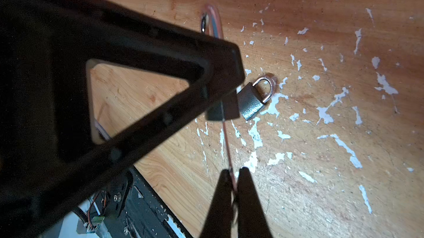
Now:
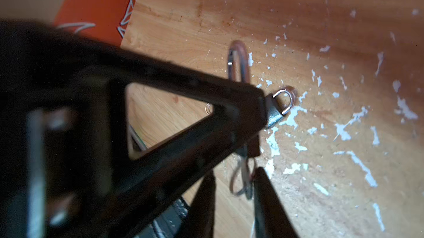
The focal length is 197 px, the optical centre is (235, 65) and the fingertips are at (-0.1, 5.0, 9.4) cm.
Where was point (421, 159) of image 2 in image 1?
[403, 134]
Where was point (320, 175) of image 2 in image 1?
[304, 162]
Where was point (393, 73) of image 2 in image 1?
[371, 49]
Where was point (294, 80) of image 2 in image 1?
[273, 67]
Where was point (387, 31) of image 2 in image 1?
[364, 8]
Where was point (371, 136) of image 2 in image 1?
[353, 117]
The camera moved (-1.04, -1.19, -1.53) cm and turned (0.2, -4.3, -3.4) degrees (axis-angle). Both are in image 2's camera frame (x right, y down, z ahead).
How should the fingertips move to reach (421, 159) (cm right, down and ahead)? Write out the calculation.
In image 1: (403, 134)
Lens distortion: small
Without the rotation = (403, 134) rotated by (-0.2, 4.3, 3.4) degrees = (426, 151)
Disparity in y = 151 − 159 = -8 px, too small to triangulate
Depth by eye ≈ 16.0 cm
Right of the camera ≈ 15.1 cm
Down from the camera ≈ 7.2 cm
Offset = (right, down, depth) − fingertips = (15.1, 7.2, 16.0) − (-0.1, 5.0, 9.4) = (15.2, 2.2, 6.6) cm
If I closed now, would that point be between the fingertips? no
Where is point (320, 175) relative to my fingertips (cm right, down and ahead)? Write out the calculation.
In image 1: (304, 162)
Lens distortion: small
Without the rotation = (304, 162) rotated by (-0.2, 4.3, 3.4) degrees = (315, 170)
Disparity in x = 315 − 320 = -5 px, too small to triangulate
Depth by eye ≈ 20.3 cm
Right of the camera ≈ 8.7 cm
Down from the camera ≈ 10.6 cm
Offset = (right, down, depth) − fingertips = (8.7, 10.6, 20.3) − (-0.1, 5.0, 9.4) = (8.8, 5.6, 10.9) cm
If I closed now, would that point be between the fingertips? no
